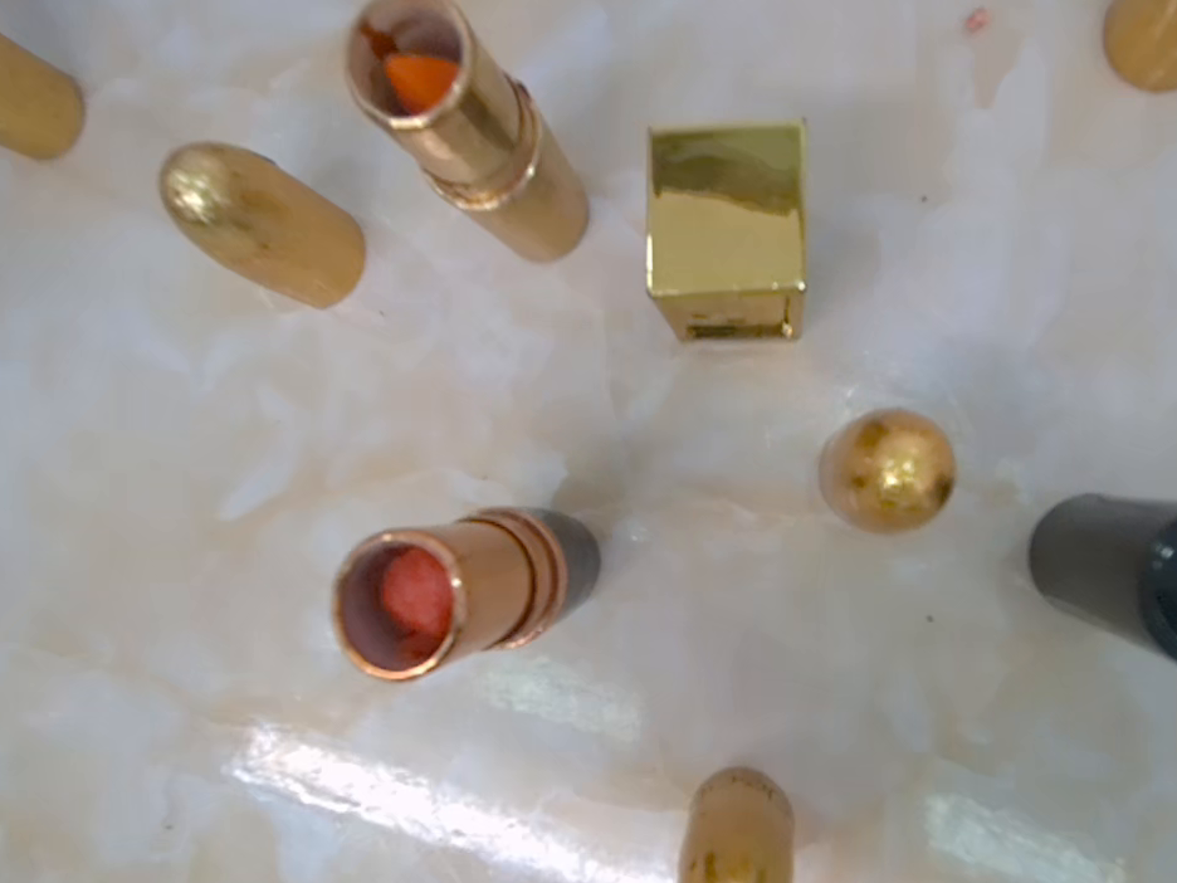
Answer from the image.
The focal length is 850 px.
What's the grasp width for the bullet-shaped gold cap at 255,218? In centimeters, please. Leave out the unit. 1.7
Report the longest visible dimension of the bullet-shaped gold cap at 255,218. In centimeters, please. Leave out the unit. 3.6
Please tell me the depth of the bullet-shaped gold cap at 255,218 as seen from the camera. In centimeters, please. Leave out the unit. 13.5
